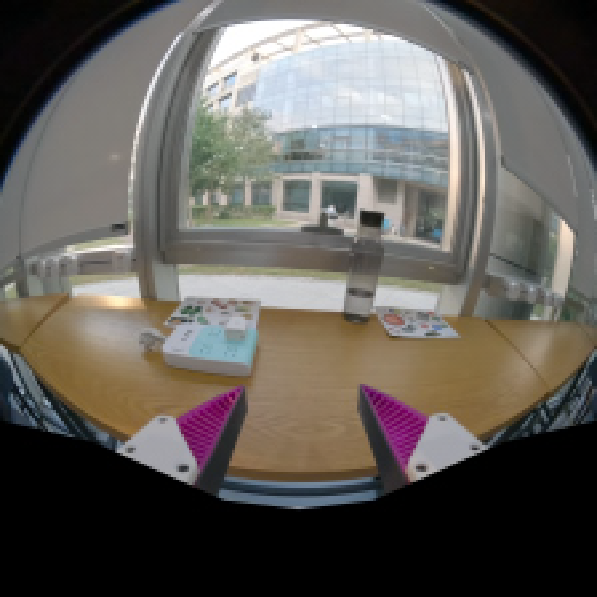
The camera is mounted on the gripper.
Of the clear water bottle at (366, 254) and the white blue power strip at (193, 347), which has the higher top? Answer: the clear water bottle
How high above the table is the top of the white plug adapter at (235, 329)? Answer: approx. 53mm
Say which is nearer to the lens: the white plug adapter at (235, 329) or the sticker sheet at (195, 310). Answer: the white plug adapter
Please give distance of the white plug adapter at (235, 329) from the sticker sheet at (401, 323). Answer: approx. 383mm
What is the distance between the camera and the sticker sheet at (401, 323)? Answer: approx. 526mm
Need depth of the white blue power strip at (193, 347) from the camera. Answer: approx. 347mm
